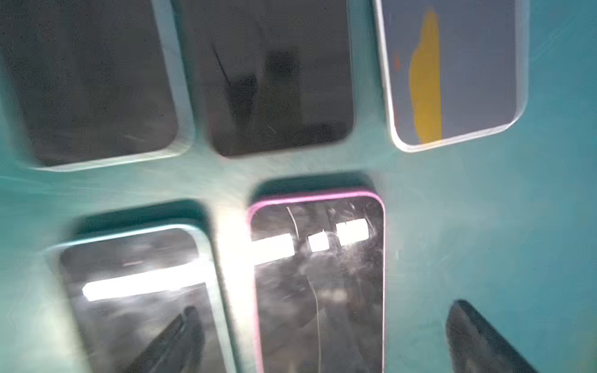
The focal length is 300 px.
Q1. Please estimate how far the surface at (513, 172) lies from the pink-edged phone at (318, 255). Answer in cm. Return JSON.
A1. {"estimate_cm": 11.9}

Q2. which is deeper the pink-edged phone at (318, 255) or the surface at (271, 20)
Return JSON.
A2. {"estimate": "pink-edged phone at (318, 255)"}

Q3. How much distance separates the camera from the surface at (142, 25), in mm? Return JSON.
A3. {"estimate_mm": 124}

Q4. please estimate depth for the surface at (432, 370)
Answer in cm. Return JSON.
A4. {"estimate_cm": 20.5}

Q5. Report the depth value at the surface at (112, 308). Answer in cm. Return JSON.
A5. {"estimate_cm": 16.9}

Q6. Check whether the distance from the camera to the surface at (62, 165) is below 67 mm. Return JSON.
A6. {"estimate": false}

